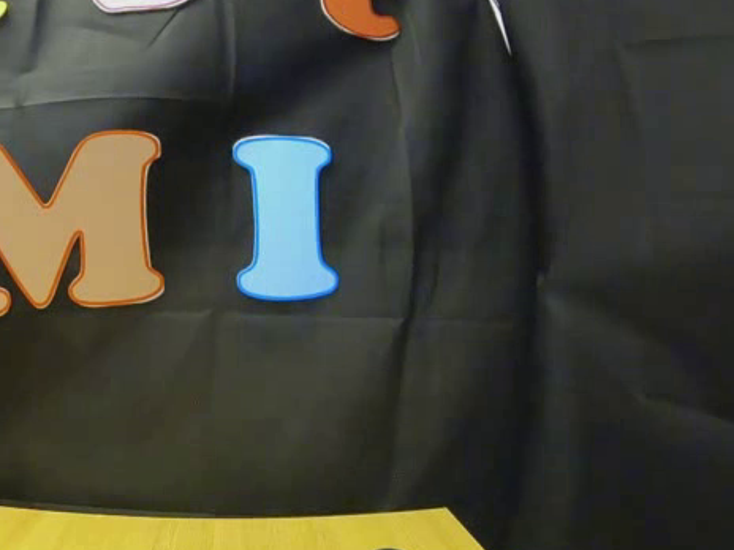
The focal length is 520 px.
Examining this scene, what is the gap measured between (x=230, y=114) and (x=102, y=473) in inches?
25.44

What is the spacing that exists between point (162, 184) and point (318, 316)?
31.1 centimetres

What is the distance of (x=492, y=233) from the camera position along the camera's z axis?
880 millimetres

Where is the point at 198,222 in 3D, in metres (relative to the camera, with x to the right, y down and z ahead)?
(-0.230, -0.090, 0.715)

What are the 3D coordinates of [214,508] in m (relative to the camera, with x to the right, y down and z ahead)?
(-0.213, 0.393, 0.684)

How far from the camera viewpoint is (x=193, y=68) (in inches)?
29.10

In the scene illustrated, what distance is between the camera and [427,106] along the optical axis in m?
0.864

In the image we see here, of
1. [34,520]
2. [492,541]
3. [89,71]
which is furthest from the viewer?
[492,541]

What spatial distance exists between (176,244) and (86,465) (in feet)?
1.295

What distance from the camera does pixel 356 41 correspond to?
2.783 feet

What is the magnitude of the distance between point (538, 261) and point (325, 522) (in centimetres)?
60.9

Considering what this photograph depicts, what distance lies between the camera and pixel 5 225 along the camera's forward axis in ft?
2.023

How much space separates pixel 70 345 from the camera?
0.635 meters

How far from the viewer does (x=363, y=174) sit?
81.1 centimetres

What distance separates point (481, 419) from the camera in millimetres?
844

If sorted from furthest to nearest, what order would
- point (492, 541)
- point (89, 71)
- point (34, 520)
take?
1. point (492, 541)
2. point (89, 71)
3. point (34, 520)

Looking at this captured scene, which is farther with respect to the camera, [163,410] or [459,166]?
[459,166]

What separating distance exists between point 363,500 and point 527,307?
459 millimetres

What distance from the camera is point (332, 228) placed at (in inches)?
30.78

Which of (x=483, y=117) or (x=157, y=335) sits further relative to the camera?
(x=483, y=117)

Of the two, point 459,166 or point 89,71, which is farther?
point 459,166

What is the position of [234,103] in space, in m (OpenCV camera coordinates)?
(-0.172, -0.304, 0.755)

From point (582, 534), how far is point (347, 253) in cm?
65.4
